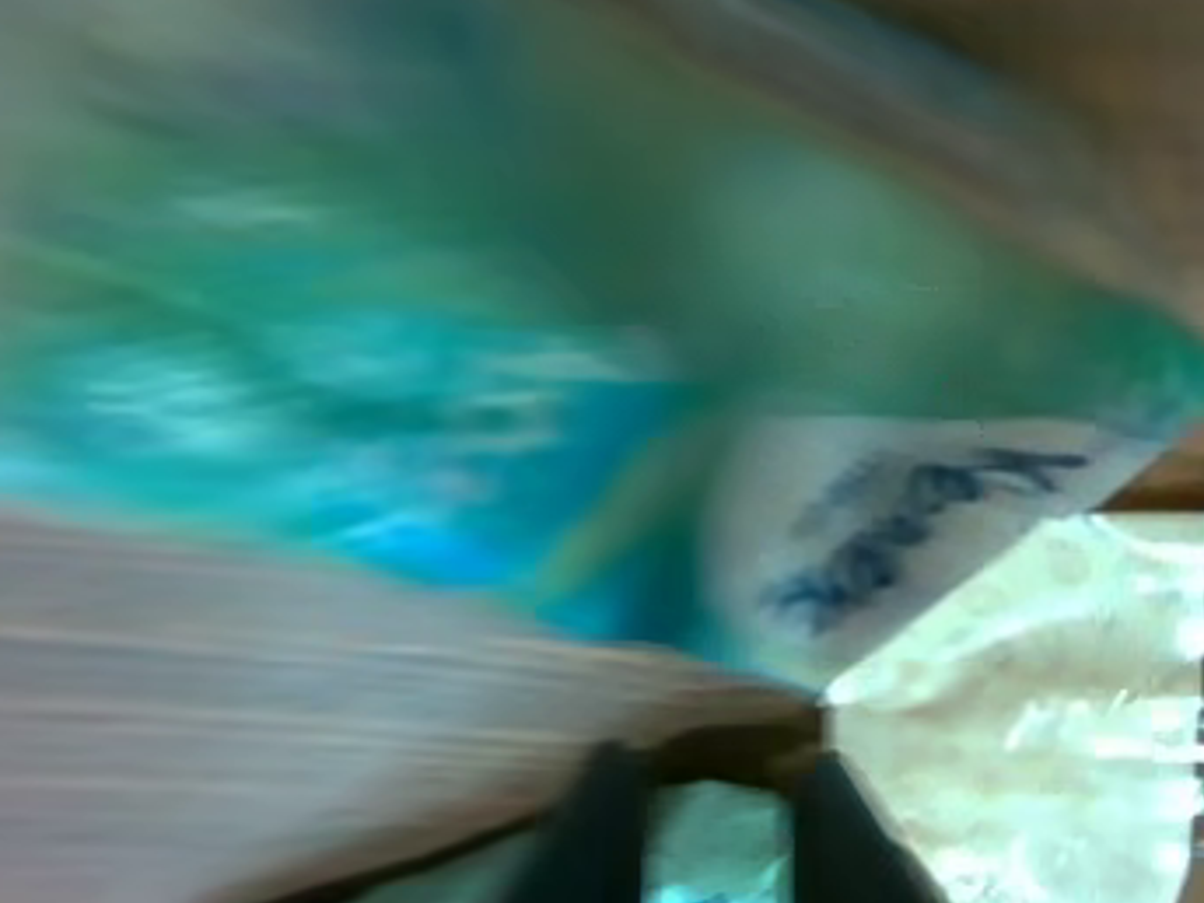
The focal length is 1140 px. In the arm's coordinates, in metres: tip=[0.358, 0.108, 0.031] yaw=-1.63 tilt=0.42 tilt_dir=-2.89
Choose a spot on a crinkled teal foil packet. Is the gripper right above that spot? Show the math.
Crinkled teal foil packet: pixel (341, 365)
Where the gripper would land: (704, 482)
Gap right in the picture ~ -0.031 m
Gap up in the picture ~ 0.025 m
Picture right, in the arm's axes = (cos(yaw), sin(yaw)) = (cos(-1.63), sin(-1.63)) = (-0.059, -0.998)
Picture up, in the arm's axes = (-sin(yaw), cos(yaw)) = (0.998, -0.059)
Move = gap right * picture right + gap up * picture up = -0.031 * (-0.059, -0.998) + 0.025 * (0.998, -0.059) = (0.027, 0.029) m
Goal = tip + move = (0.358, 0.108) + (0.027, 0.029) = (0.385, 0.137) m
Distance to move = sqrt(0.027**2 + 0.029**2) = 0.040 m
Lined up (within 0.02 m)? 0.040 >= 0.02, so no
